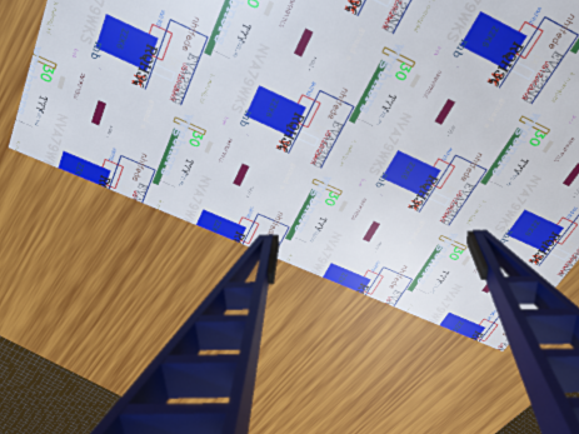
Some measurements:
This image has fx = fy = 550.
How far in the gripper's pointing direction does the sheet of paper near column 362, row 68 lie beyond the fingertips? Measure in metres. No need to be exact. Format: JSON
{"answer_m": 0.12}
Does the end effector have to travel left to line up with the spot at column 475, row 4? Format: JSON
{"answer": false}
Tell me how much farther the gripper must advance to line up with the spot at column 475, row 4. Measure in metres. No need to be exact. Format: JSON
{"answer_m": 0.12}
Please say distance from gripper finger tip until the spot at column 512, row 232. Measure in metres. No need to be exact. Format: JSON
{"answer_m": 0.16}
